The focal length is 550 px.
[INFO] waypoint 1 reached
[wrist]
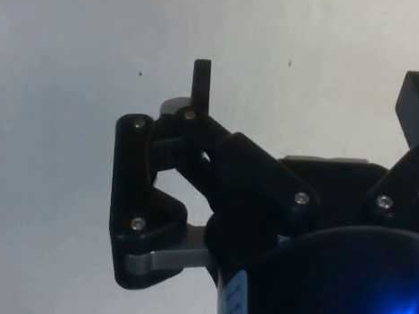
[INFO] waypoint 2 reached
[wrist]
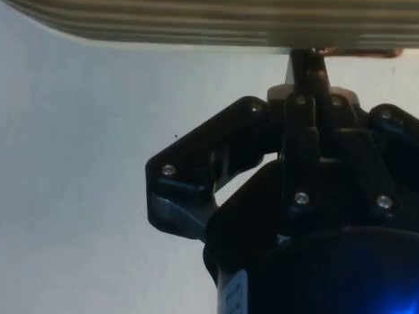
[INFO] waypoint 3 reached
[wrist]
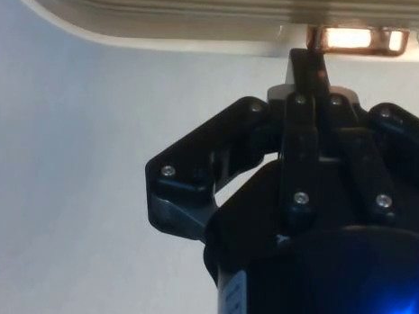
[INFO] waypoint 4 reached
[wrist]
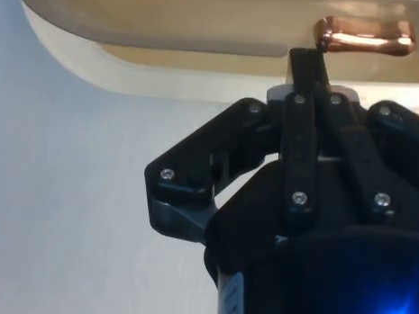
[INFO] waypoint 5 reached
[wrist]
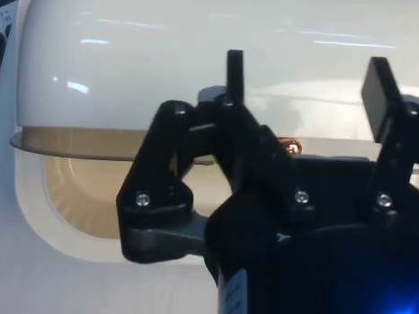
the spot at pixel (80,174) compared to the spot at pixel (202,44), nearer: the spot at pixel (202,44)
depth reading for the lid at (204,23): 338 millimeters
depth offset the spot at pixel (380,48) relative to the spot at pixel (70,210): -145 millimeters
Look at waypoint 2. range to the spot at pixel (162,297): 541 millimeters
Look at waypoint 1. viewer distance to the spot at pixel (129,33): 415 millimeters
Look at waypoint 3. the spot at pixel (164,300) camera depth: 553 millimeters
